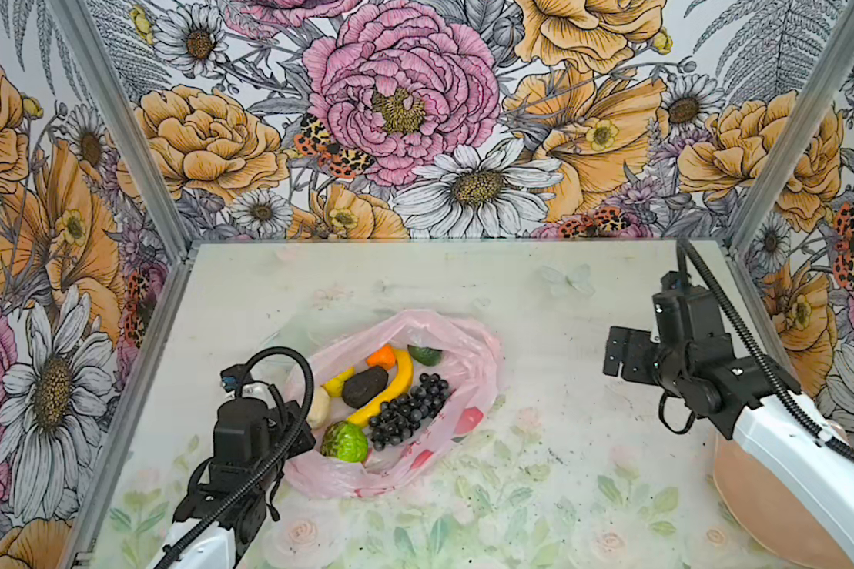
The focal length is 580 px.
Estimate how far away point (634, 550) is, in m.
0.845
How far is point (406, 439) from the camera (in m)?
0.927
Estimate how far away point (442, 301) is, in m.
1.144
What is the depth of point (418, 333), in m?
1.003
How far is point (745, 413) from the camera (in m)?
0.545
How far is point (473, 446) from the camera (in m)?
0.947
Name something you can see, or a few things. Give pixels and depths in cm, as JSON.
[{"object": "dark green fake fruit", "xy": [430, 356], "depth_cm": 101.1}, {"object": "pink plastic bag", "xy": [477, 370], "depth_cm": 95.7}, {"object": "dark brown fake fruit", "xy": [362, 386], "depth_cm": 96.5}, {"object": "dark fake grape bunch", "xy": [396, 420], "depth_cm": 93.0}, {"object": "yellow fake banana", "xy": [406, 366], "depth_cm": 101.8}]
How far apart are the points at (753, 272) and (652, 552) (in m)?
0.678
